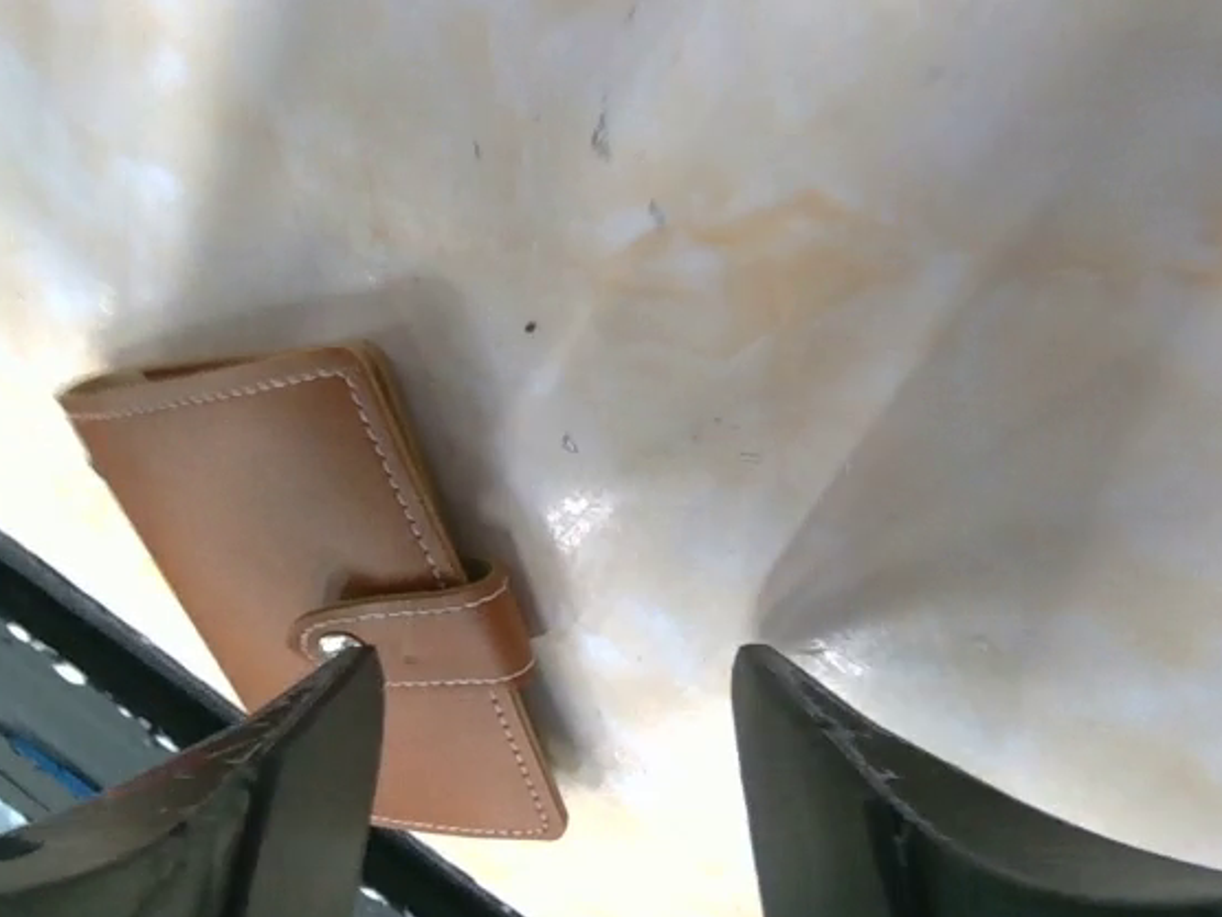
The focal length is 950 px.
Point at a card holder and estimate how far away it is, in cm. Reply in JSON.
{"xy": [256, 458], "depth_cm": 16.6}
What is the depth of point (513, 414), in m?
0.15
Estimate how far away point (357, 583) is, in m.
0.17
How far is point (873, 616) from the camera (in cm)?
14.1
